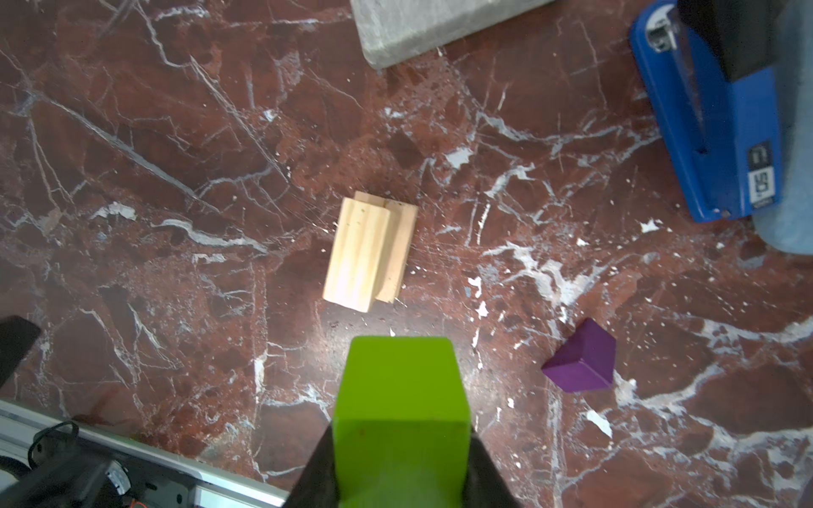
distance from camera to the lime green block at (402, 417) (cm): 6.1
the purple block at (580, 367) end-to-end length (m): 0.058
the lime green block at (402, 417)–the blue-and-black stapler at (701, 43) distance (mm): 265
